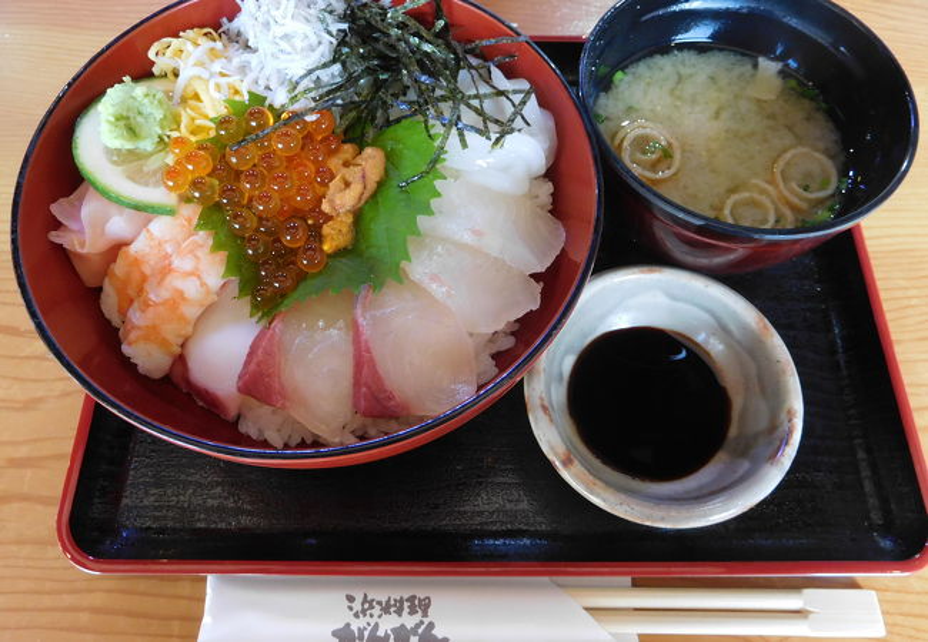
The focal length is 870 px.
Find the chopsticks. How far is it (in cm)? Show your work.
Pixel: (733, 611)
Edges: (561, 588), (881, 617)
Size in pixels = sqrt((881 - 561)^2 + (617 - 588)^2) = 321 px
Real size: about 10.0 cm
Distance from the camera = focal length * real size / size in pixels = 870 * 10.0 / 321 = 27.1 cm
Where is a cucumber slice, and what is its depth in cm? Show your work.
Pixel: (122, 164)
Edges: (84, 111), (156, 213)
Size in pixels = sqrt((156 - 84)^2 + (213 - 111)^2) = 125 px
Real size: about 4.0 cm
Distance from the camera = focal length * real size / size in pixels = 870 * 4.0 / 125 = 27.8 cm
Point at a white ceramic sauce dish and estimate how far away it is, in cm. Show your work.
Pixel: (728, 361)
Edges: (571, 316), (780, 478)
Size in pixels = sqrt((780 - 571)^2 + (478 - 316)^2) = 264 px
Real size: about 8.8 cm
Distance from the camera = focal length * real size / size in pixels = 870 * 8.8 / 264 = 29.0 cm
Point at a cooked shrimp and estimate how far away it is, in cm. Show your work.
Pixel: (172, 306)
Edges: (136, 364), (212, 234)
Size in pixels = sqrt((212 - 136)^2 + (364 - 234)^2) = 151 px
Real size: about 4.8 cm
Distance from the camera = focal length * real size / size in pixels = 870 * 4.8 / 151 = 27.7 cm
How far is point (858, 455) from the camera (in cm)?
29.1
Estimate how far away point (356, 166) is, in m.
0.282
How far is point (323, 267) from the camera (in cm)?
27.8
